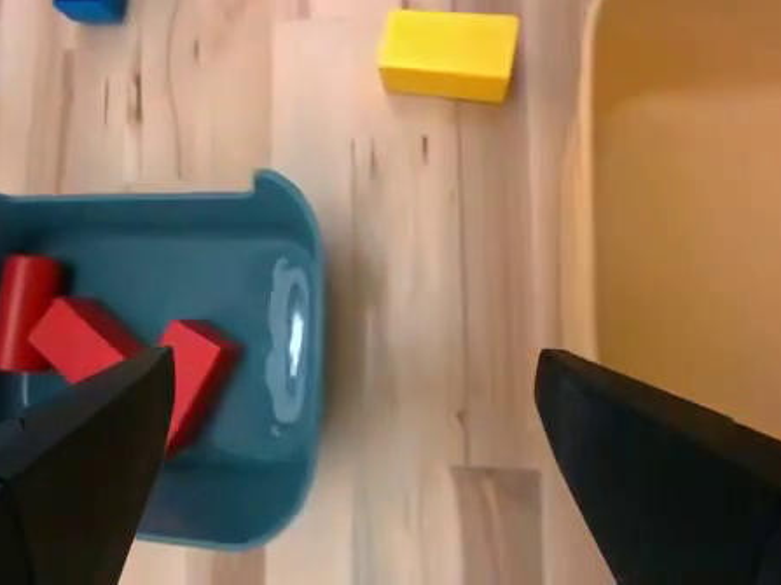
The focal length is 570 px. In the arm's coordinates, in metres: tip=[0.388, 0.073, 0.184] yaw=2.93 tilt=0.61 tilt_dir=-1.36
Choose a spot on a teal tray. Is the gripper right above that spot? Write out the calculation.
Teal tray: at (287, 289)
Going straight down, the gripper lands at: (433, 385)
Error right in the picture ≈ -0.070 m
Error up in the picture ≈ 0.049 m
Picture right, in the arm's axes = (cos(yaw), sin(yaw)) = (cos(2.93), sin(2.93)) = (-0.978, 0.210)
Picture up, in the arm's axes = (-sin(yaw), cos(yaw)) = (-0.210, -0.978)
Move = error right × picture right + error up × picture up = -0.070 × (-0.978, 0.210) + 0.049 × (-0.210, -0.978) = (0.058, -0.063) m
New position = tip + move = (0.388, 0.073) + (0.058, -0.063) = (0.446, 0.010) m
Distance to move = √(0.058² + (-0.063)²) = 0.086 m
Lined up (within 0.02 m)? 0.086 ≥ 0.02, so no
